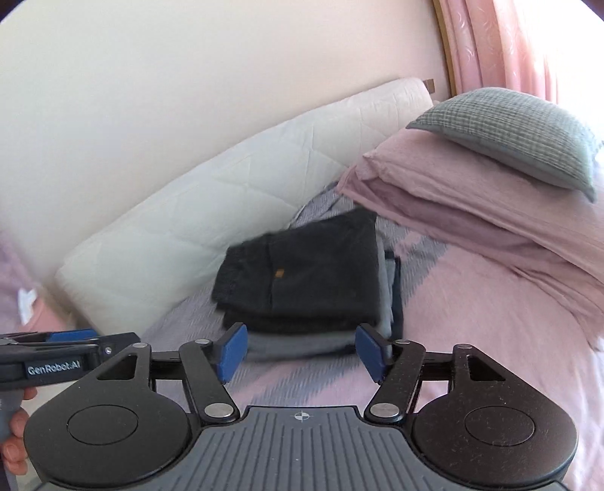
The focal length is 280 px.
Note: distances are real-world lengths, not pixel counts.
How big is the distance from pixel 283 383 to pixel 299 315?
0.13 metres

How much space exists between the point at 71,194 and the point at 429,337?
2.878 feet

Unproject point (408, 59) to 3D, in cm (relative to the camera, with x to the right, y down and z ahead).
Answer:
(55.1, -105.2, 110.4)

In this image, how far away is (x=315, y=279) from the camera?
0.45 m

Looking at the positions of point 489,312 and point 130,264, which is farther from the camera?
point 130,264

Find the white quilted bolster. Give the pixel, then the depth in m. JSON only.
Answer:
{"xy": [234, 196], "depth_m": 0.664}

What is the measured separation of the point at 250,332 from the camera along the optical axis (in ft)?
1.49

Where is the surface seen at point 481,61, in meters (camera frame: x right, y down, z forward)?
(1.057, -1.180, 1.079)

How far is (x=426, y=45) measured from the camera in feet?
3.77

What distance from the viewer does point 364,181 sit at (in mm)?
714

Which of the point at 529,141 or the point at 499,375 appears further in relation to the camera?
the point at 529,141

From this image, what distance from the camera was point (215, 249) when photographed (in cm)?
64.9

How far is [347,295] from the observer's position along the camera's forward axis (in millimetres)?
407

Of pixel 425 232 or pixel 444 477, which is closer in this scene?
pixel 444 477

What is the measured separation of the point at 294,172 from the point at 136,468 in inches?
29.56

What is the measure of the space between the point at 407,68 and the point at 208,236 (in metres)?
1.30

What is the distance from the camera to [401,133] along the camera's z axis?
0.63 meters

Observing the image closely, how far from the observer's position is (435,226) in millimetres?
572
